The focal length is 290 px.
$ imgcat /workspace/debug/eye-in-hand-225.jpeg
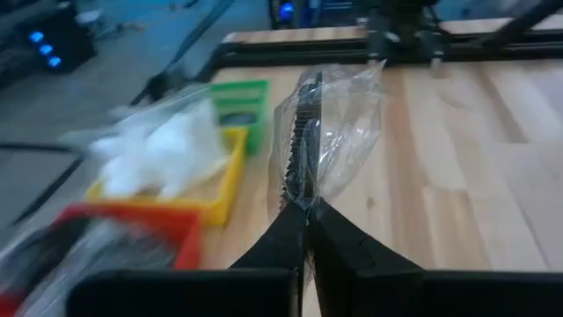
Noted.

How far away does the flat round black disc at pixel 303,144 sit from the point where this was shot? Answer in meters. Roughly 0.107 m.
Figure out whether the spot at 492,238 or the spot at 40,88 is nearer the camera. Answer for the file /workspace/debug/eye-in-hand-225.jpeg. Should be the spot at 492,238.
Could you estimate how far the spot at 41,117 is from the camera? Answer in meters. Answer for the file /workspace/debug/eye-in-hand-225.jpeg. The spot at 41,117 sits about 2.249 m away.
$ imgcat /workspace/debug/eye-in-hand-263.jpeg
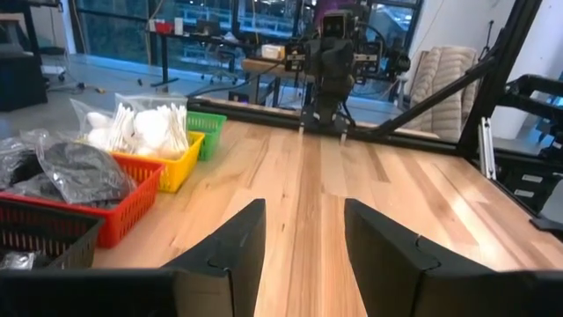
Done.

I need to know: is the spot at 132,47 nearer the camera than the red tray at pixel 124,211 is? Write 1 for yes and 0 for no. 0
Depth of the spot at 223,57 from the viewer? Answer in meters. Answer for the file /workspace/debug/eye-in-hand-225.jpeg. It's roughly 0.592 m from the lens.
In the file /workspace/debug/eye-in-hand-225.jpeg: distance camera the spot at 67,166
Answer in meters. 1.766 m from the camera.
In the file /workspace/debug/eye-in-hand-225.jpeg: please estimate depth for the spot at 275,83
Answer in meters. Around 0.523 m.
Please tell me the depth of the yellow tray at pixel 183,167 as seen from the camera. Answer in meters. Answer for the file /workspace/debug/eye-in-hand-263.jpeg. 0.410 m or so.
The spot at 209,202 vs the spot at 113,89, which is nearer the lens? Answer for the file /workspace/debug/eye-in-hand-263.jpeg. I'd say the spot at 209,202.
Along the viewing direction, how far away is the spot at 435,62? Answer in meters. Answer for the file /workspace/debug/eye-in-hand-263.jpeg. 2.596 m, roughly.
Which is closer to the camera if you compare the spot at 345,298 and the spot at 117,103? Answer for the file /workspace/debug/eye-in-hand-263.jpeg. I'd say the spot at 345,298.
